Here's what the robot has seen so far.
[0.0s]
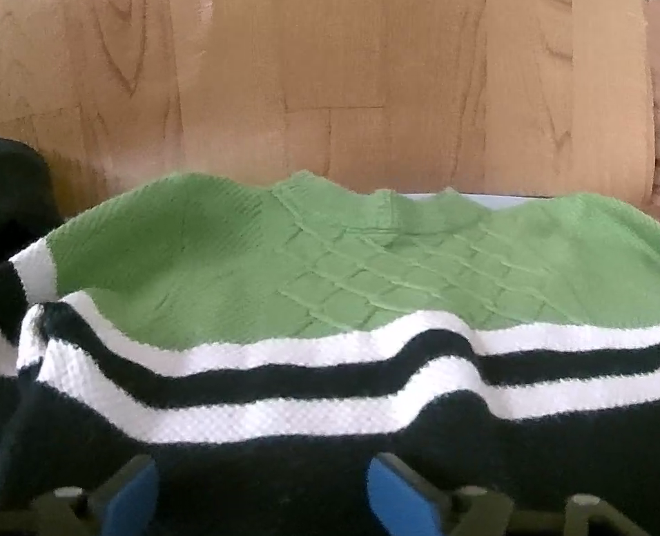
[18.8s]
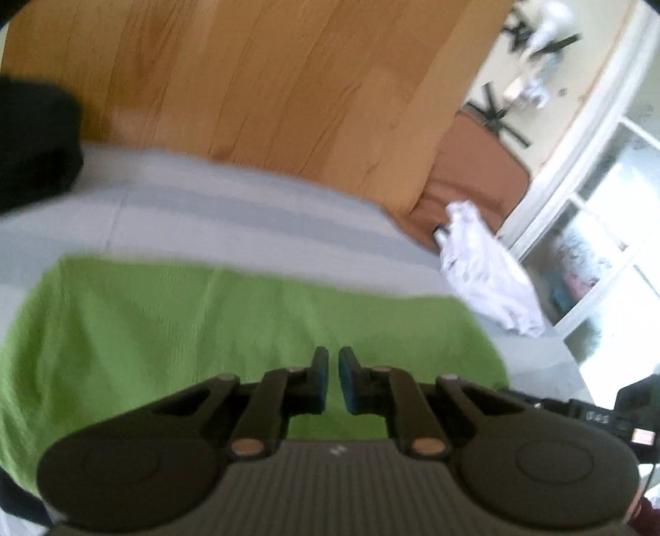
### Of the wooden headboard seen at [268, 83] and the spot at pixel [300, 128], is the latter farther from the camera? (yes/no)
Yes.

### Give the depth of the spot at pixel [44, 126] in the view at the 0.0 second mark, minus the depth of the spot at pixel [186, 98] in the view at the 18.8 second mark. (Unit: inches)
3.6

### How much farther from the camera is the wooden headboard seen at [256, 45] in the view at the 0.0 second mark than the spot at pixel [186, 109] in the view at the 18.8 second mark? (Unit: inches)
2.9

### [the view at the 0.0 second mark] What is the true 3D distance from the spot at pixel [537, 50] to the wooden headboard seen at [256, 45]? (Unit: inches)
10.1

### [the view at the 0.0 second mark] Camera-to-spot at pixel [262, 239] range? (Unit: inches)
12.3

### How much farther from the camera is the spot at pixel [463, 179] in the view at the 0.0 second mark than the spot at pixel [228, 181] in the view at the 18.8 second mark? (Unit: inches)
3.7

